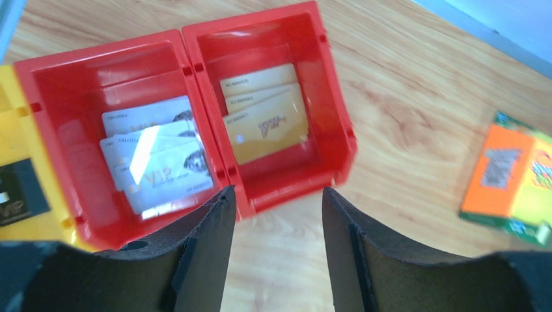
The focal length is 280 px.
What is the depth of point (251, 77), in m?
0.31
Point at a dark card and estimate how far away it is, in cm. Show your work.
Pixel: (20, 191)
Opposite edges: (5, 165), (24, 218)
Span in pixels = √((24 − 5)² + (218 − 165)²) = 56 px
Real span ≈ 5.4 cm
Distance = focal length × real span / span in pixels = 280 × 5.4 / 56 = 27.0 cm
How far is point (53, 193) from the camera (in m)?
0.21
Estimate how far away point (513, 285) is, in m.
0.03
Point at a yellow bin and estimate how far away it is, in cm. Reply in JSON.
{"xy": [9, 130], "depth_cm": 26.4}
